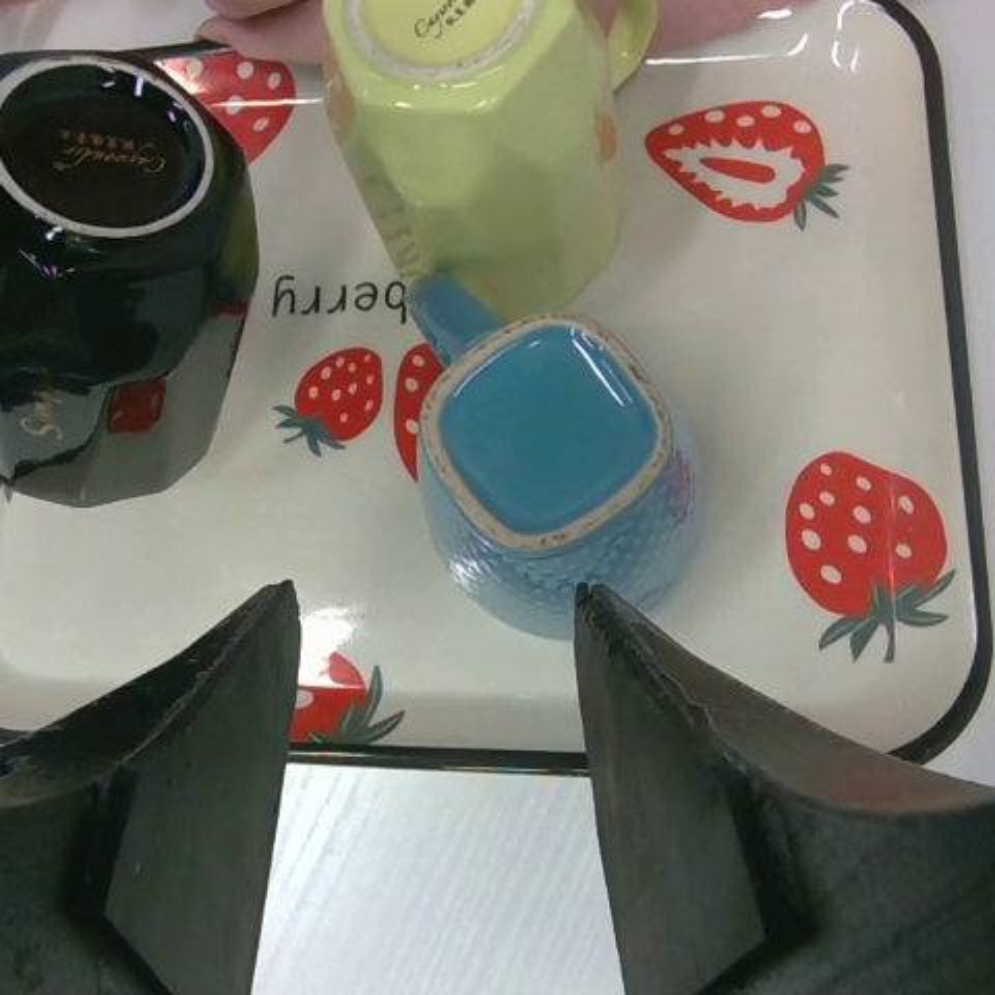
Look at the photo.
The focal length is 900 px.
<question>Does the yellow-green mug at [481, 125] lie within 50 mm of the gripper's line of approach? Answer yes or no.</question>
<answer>yes</answer>
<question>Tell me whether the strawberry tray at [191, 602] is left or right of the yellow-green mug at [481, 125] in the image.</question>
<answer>left</answer>
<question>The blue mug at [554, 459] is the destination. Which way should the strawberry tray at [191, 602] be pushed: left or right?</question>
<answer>right</answer>
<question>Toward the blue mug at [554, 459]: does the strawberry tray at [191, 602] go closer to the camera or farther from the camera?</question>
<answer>closer</answer>
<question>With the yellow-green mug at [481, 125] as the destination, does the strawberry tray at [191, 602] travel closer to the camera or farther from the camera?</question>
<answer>closer</answer>
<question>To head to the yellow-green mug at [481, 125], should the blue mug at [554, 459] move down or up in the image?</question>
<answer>up</answer>
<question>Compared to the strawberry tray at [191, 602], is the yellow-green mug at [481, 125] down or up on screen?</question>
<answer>up</answer>
